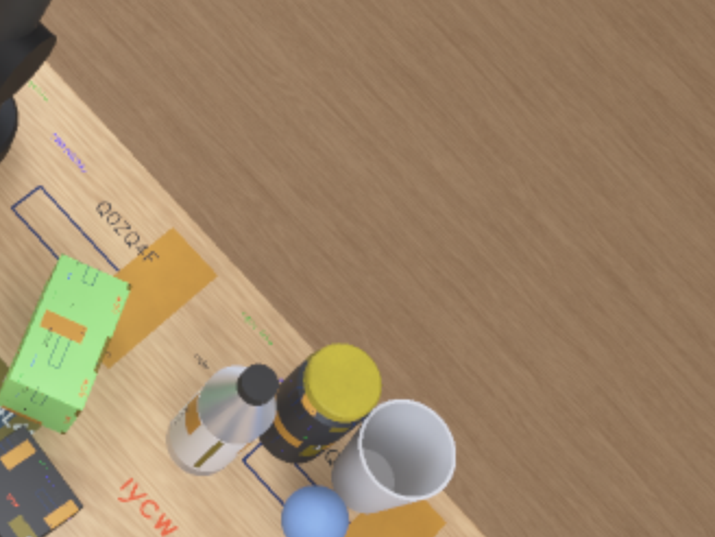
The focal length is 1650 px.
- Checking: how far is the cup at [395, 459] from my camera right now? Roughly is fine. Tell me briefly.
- 1.4 metres from the camera.
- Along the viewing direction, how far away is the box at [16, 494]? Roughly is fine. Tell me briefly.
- That's 1.3 metres.
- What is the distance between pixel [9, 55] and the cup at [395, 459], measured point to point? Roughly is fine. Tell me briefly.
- Around 0.5 metres, point to point.
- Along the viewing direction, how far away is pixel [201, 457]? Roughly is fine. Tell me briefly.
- Roughly 1.3 metres.
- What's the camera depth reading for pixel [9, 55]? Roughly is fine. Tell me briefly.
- Looks like 1.2 metres.
